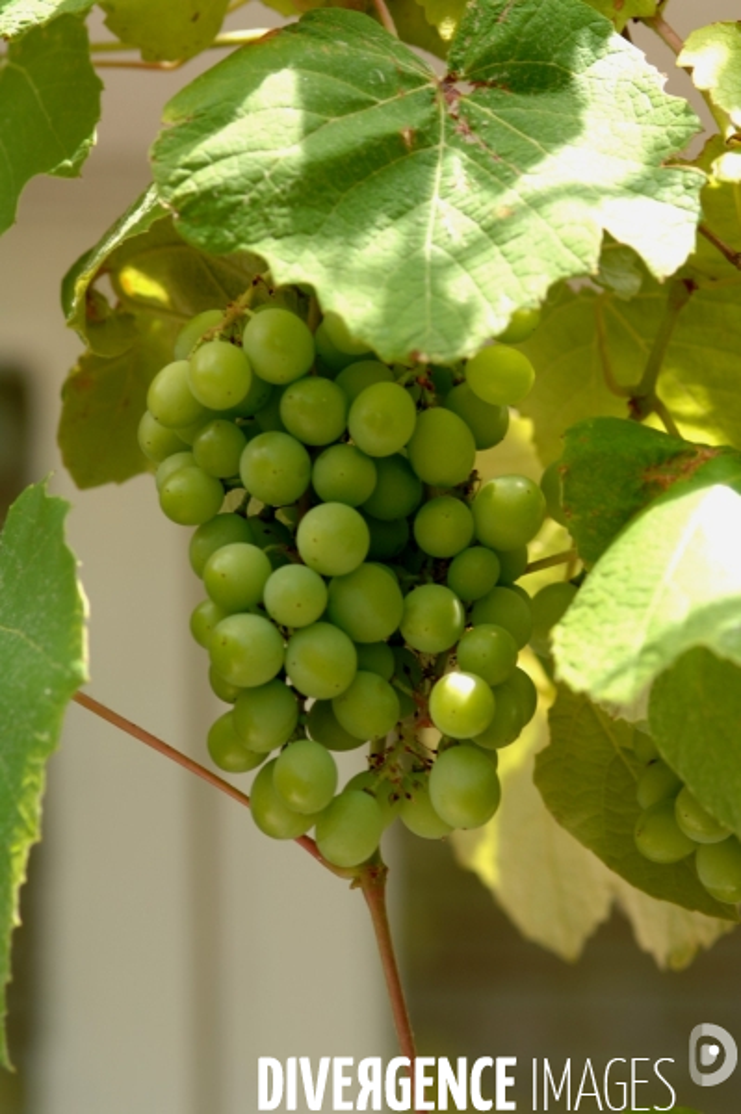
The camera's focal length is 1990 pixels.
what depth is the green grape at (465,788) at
43.4 cm

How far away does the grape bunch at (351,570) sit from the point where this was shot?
43.7 cm

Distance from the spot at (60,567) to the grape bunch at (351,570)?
6.4 cm

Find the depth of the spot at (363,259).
41.1 cm

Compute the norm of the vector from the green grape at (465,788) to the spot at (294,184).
13.5 cm

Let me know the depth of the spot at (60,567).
42.2 cm

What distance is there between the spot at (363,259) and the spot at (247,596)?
8.0 cm

